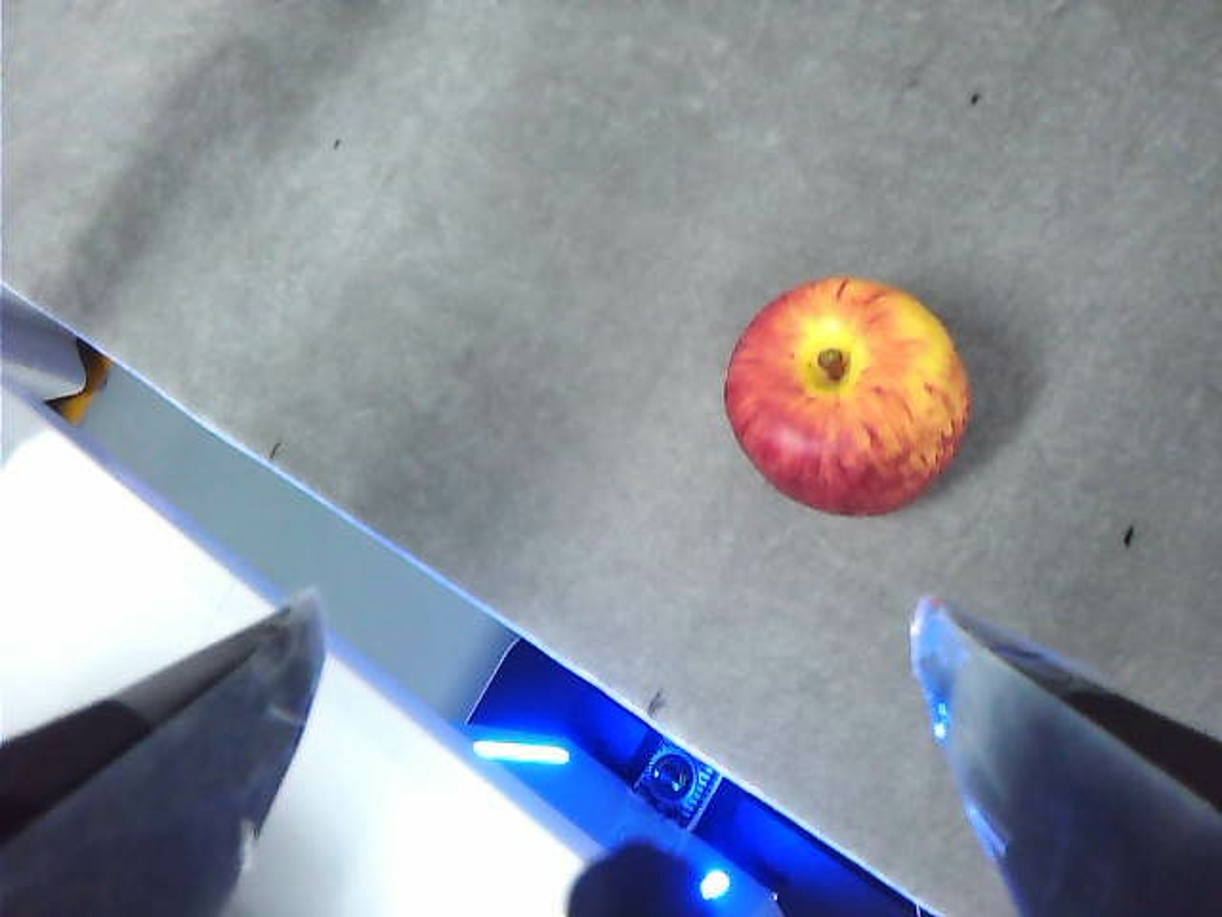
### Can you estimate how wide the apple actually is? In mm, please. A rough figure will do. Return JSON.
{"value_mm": 72}

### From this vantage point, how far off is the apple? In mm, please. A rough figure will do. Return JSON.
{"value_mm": 247}

